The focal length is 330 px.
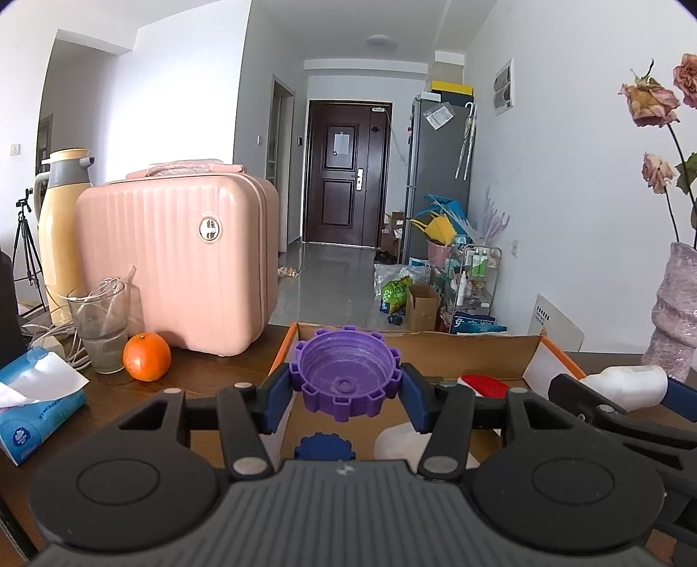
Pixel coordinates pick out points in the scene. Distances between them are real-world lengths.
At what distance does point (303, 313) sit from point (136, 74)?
9.424 ft

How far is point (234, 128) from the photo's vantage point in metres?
2.28

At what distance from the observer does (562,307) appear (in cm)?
109.0

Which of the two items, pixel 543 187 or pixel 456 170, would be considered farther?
pixel 456 170

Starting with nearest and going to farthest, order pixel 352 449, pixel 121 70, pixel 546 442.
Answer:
1. pixel 546 442
2. pixel 352 449
3. pixel 121 70

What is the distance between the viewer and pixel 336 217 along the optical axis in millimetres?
4609

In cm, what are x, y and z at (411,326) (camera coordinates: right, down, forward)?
(44.4, 24.6, 218.9)

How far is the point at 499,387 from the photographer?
1.035ft

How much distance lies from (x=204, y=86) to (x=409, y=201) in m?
2.08

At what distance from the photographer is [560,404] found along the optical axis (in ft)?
0.42

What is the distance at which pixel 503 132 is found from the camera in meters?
1.80

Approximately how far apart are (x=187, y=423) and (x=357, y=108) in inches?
186.92

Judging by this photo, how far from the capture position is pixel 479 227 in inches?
90.23

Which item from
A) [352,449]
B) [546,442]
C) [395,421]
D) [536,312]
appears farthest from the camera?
[536,312]

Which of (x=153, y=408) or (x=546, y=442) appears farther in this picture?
(x=153, y=408)

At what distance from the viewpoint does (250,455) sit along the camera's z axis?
0.209 feet

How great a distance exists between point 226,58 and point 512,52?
217.9cm

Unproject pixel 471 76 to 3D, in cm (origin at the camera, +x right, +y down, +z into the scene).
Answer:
(119.3, -203.5, 245.3)

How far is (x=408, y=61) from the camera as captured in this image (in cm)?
345.9

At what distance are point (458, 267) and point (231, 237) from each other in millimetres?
1849

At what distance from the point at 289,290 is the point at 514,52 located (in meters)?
2.64

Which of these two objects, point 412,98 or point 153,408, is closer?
point 153,408

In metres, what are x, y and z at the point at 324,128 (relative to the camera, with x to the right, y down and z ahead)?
(-0.318, -2.298, 4.207)
